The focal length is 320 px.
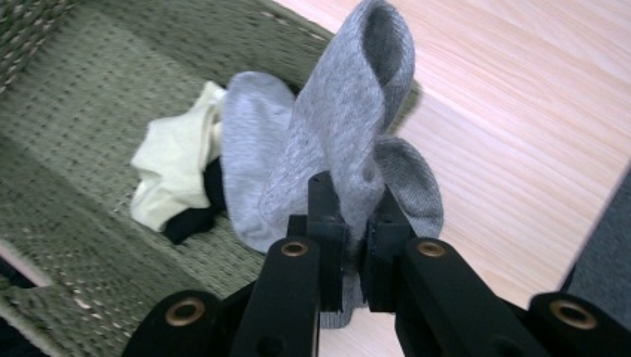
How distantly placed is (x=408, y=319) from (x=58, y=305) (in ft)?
0.856

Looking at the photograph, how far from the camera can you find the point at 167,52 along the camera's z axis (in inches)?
13.40

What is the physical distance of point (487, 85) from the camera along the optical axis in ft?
1.021

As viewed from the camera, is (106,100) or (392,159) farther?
(106,100)

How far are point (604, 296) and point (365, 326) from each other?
98.9cm

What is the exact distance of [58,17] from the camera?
0.350 m

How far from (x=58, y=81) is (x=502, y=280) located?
49.0cm

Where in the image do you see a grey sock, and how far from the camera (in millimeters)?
(350, 149), 84 millimeters

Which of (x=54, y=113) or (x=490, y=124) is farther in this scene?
(x=54, y=113)

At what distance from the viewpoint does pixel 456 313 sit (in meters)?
0.054

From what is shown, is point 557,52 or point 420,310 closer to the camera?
point 420,310

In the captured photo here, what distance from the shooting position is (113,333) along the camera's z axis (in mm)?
237

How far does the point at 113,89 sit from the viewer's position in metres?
0.340

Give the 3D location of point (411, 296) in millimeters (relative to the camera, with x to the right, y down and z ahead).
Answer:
(22, 26, 72)

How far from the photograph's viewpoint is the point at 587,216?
0.949 feet

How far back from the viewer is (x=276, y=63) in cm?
29.7

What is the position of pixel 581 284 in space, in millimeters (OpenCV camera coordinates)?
(750, 296, 900)

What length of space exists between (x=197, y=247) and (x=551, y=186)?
33.6 centimetres
